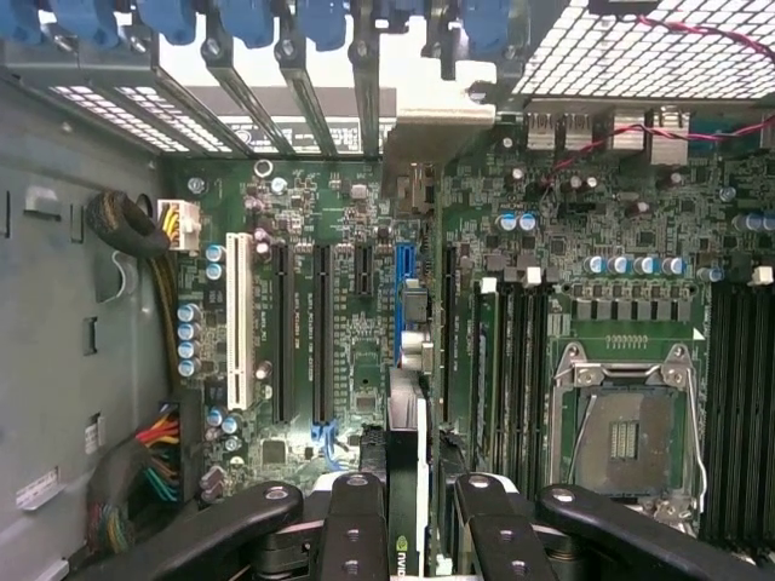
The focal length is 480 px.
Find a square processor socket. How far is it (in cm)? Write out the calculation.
Position in the image: (623, 418)
Edge pixels: (553, 419), (696, 422)
Apparent size = √((696 - 553)² + (422 - 419)²) = 143 px
Real size ≈ 7.6 cm
Distance = focal length · real size / apparent size = 480 · 7.6 / 143 = 25.5 cm
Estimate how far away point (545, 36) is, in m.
0.15
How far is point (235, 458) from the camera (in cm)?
24.6
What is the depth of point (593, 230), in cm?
24.3
